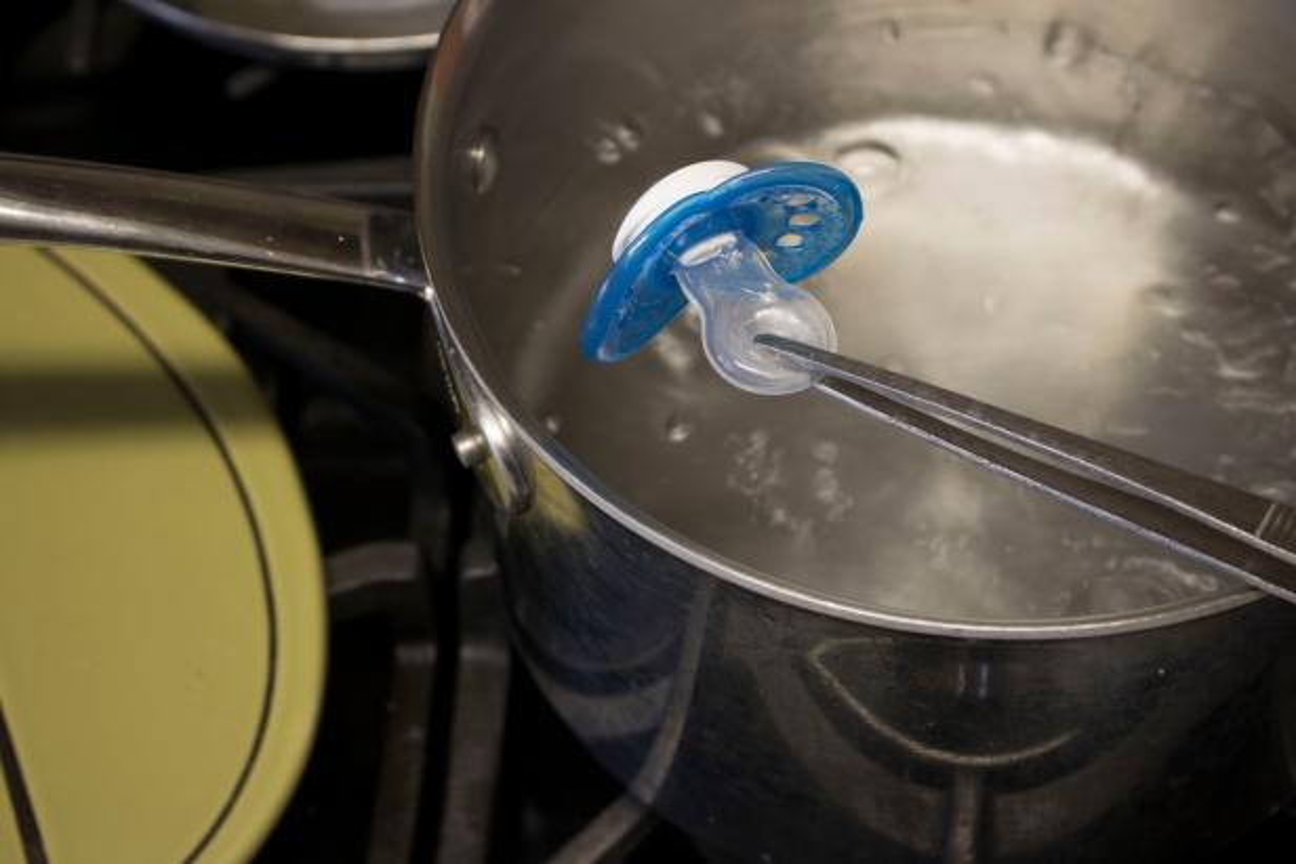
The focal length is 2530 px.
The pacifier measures 1.7 inches across.
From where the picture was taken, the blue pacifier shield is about 13.3 inches away.
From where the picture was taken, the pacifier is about 13.7 inches away.
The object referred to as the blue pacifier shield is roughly 1.6 inches long.
